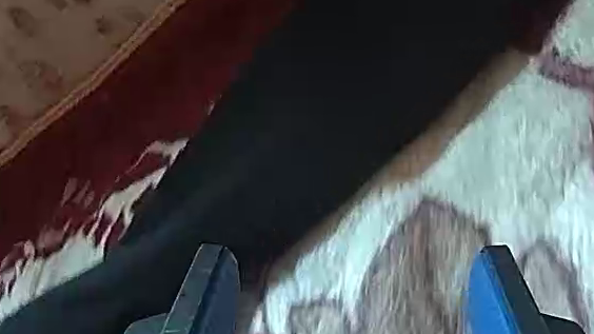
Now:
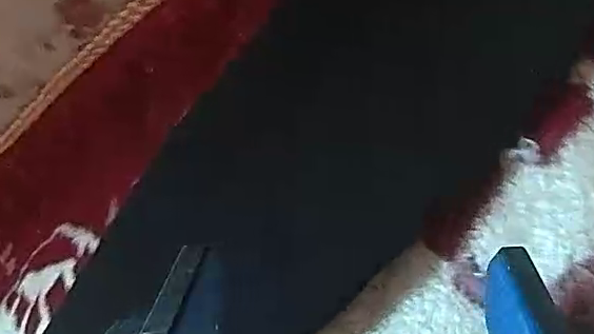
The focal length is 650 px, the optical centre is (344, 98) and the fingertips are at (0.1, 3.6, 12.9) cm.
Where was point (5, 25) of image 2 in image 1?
out of view
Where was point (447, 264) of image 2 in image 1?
[533, 59]
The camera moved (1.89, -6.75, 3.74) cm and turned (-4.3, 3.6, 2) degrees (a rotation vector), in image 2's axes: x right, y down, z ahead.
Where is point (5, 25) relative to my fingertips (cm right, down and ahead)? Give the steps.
Match in image 1: out of view, so can't triangulate
Depth by eye ≈ 31.3 cm
Right of the camera ≈ -18.1 cm
Down from the camera ≈ -3.9 cm
Offset = (right, down, depth) - fingertips = (-18.1, -3.9, 31.3) - (0.1, 3.6, 12.9) = (-18.2, -7.5, 18.4) cm
Would the fingertips close on that exact spot? no
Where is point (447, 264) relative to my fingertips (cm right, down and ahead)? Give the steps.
Match in image 1: (533, 59)
Lens distortion: small
Without the rotation = (533, 59) rotated by (4.3, -3.6, -2) degrees = (488, 5)
Parallax in y = 5 - 264 = -259 px
Pixels from centre = 5 - 98 = -93 px
Depth = (focal length × move down - pixels from centre × move ahead) / parallax = (650 × (-6.75) - (-93) × 3.74) / (-259) = (-4387.5 - (-347.82)) / (-259) = -4039.68 / (-259) = 15.6 cm
Right of the camera = (x - centre x) × depth / focal length = (447 - 344) × 15.6 / 650 = 2.5 cm
Down from the camera = (y - centre y) × depth / focal length = (264 - 98) × 15.6 / 650 = 4.0 cm
Offset = (right, down, depth) - fingertips = (2.5, 4.0, 15.6) - (0.1, 3.6, 12.9) = (2.4, 0.4, 2.7) cm
Would the fingertips close on that exact spot? no
